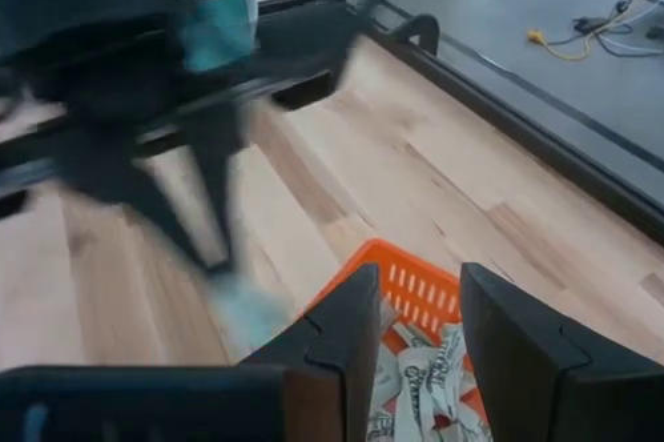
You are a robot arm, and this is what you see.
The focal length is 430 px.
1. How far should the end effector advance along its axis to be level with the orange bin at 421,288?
0.136 meters.
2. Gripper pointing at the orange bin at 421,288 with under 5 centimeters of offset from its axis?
No.
